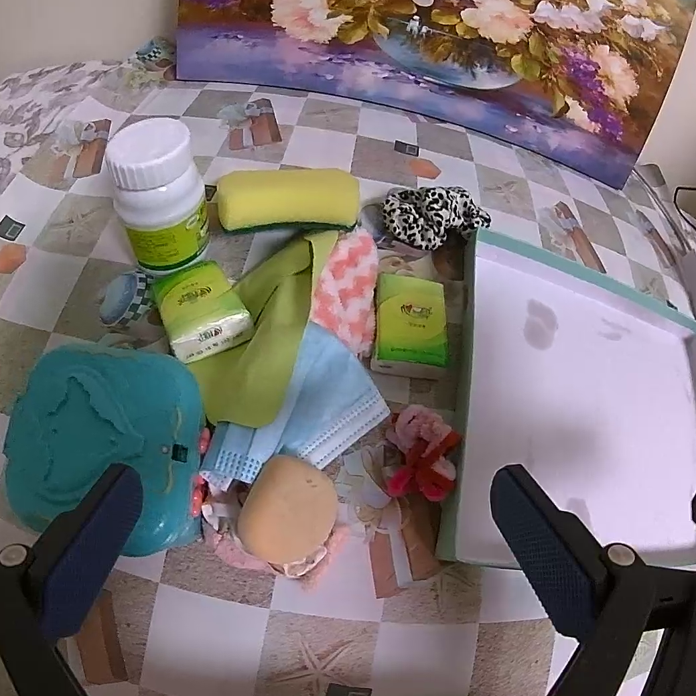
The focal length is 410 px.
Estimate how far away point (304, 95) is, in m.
0.400
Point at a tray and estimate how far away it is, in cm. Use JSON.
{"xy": [589, 384], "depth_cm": 26.4}
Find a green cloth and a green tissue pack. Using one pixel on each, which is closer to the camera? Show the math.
Green cloth: pixel (243, 384), depth ≈ 18.7 cm
Green tissue pack: pixel (206, 317), depth ≈ 21.9 cm
Depths: 18.7 < 21.9
Answer: green cloth
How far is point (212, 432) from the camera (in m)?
0.185
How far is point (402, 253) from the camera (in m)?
0.303
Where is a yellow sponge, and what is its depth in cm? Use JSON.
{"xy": [307, 196], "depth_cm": 25.9}
